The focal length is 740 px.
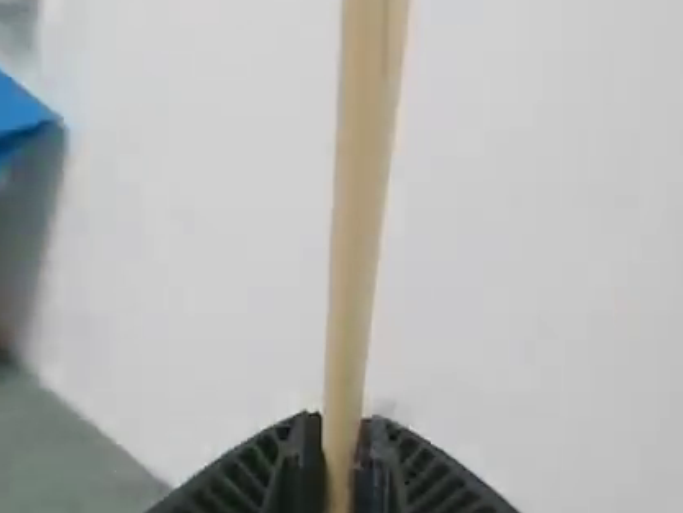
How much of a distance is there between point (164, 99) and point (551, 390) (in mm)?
279

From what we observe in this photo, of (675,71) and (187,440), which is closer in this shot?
(675,71)

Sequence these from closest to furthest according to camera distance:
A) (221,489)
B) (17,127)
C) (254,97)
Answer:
(221,489) → (254,97) → (17,127)

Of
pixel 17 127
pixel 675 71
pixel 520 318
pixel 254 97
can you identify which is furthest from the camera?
pixel 17 127

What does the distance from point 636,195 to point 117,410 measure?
1.226 feet

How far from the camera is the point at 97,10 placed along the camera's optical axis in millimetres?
470

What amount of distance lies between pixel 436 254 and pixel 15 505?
29.4 cm

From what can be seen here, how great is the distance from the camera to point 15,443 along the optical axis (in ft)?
1.627

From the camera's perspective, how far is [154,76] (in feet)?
1.488

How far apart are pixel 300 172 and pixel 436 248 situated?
90 mm

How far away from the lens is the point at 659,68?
0.993 ft

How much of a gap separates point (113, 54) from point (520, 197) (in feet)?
0.891

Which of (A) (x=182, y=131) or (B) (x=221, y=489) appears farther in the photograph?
(A) (x=182, y=131)

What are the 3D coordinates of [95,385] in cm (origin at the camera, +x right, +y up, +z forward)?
(-17.1, -9.1, 52.8)

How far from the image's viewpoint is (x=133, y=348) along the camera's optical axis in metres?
0.503

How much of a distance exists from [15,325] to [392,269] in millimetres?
325

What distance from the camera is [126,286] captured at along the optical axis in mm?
497

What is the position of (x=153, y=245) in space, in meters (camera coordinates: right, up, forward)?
(-0.119, 0.007, 0.478)

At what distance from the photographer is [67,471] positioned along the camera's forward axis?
486 mm

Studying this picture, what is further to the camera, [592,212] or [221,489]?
[592,212]

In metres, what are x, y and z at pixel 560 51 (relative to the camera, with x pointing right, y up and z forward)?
(0.097, 0.090, 0.323)

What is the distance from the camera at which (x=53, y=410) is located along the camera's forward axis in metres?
0.532

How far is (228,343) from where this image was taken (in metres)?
0.457
